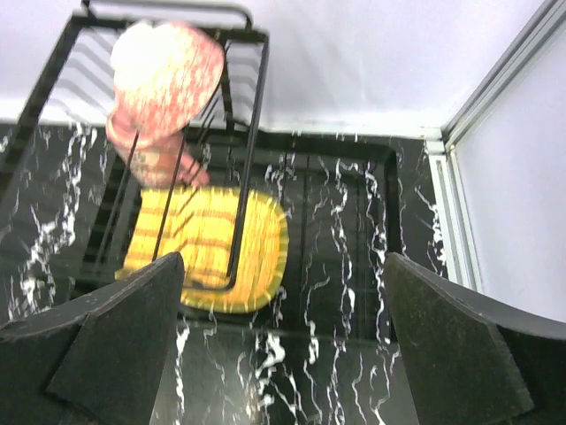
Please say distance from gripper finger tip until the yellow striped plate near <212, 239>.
About 0.35 meters.

